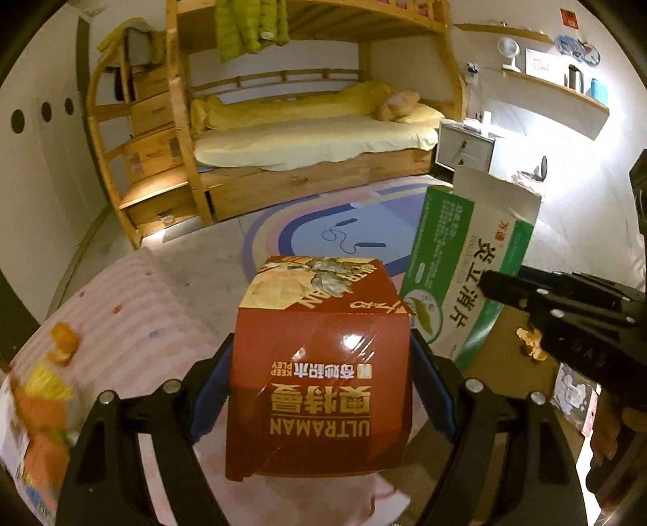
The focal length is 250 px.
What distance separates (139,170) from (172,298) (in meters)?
1.384

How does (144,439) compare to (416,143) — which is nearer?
(144,439)

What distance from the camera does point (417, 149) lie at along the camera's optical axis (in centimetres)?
143.9

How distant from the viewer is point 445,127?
50.74 inches

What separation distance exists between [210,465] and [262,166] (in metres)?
1.211

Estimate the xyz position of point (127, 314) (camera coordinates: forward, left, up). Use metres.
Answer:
(0.234, 0.239, -0.049)

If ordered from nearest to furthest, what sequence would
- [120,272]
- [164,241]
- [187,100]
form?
[120,272]
[164,241]
[187,100]

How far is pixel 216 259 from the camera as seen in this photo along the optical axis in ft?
3.252

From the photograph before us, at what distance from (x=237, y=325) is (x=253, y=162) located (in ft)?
3.790

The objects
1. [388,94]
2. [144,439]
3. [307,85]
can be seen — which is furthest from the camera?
[307,85]

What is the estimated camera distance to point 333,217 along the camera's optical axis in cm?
117.4

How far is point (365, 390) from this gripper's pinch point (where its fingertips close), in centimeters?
4.4

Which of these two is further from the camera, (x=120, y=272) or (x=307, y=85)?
(x=307, y=85)

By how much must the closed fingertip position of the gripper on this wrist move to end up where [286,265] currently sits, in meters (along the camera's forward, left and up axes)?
(0.010, 0.020, 0.040)

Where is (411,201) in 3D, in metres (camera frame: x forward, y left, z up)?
(1.292, -0.492, 0.403)

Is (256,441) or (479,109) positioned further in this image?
(479,109)

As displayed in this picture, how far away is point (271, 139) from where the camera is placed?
1.101 metres

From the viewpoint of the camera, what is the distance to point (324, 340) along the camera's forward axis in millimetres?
101

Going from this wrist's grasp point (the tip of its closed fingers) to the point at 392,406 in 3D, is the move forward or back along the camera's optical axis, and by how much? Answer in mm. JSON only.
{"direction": "back", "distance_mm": 41}

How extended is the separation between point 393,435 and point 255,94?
2.708 m

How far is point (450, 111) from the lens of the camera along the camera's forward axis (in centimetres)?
149.3

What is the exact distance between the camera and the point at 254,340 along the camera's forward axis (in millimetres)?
100

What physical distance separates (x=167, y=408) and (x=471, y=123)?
6.470 feet

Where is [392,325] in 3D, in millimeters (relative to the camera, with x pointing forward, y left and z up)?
(105, -31, -23)

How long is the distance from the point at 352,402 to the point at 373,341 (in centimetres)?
2.7

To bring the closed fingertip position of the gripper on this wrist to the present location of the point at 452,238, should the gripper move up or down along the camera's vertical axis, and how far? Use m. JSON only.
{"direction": "up", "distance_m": 0.059}

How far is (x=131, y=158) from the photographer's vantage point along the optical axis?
103.5 cm
